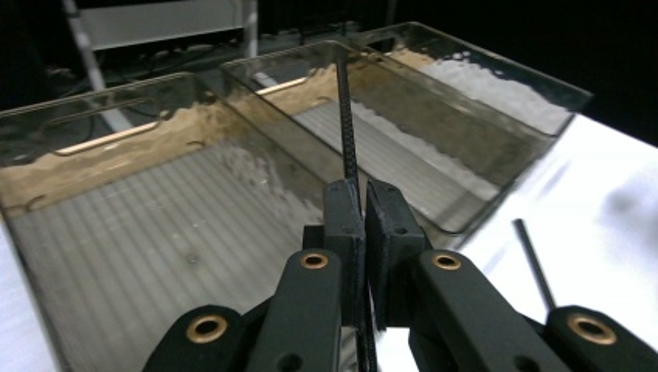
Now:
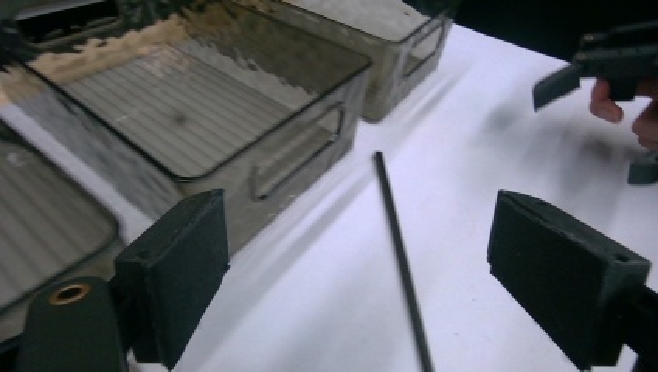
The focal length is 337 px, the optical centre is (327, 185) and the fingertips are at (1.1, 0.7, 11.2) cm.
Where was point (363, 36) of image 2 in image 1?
[523, 127]
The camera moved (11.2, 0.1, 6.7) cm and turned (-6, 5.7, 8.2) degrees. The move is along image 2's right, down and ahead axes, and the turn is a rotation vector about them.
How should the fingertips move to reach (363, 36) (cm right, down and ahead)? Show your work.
Match in image 1: (523, 127)
Lens distortion: small
With the camera's turn undone = (523, 127) rotated by (6, -5.7, -8.2) degrees = (473, 69)
Shift in x = 473 − 363 = 110 px
Pixels from centre = 473 − 327 = 146 px
Depth = (focal length × move right − pixels from centre × move ahead) ÷ shift = (337 × 11.2 − 146 × 6.7) ÷ 110 = (3774.4 − 978.2) ÷ 110 = 2796.2 ÷ 110 = 25.4 cm
Right of the camera = (x − centre x) × depth ÷ focal length = (363 − 327) × 25.4 ÷ 337 = 2.7 cm
Down from the camera = (y − centre y) × depth ÷ focal length = (36 − 185) × 25.4 ÷ 337 = -11.2 cm
Offset = (right, down, depth) − fingertips = (2.7, -11.2, 25.4) − (1.1, 0.7, 11.2) = (1.6, -11.9, 14.2) cm
Between the fingers? no
